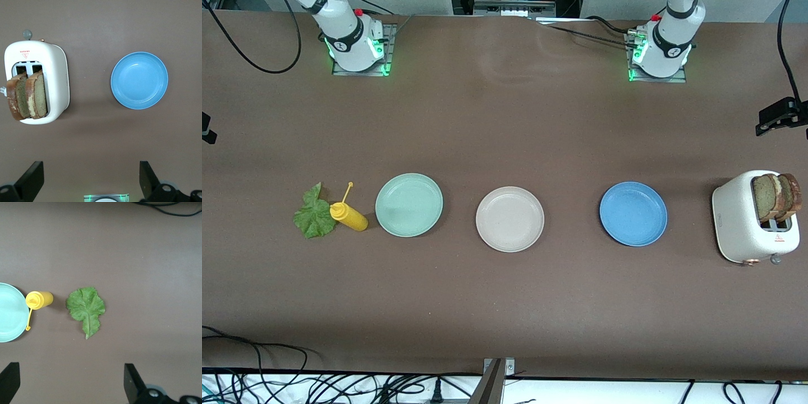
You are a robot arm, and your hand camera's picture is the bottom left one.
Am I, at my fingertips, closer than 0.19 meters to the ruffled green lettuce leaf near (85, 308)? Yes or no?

No

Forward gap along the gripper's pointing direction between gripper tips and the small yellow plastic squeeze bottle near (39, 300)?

About 28.8 centimeters, forward only.

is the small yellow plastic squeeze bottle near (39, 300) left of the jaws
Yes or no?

Yes

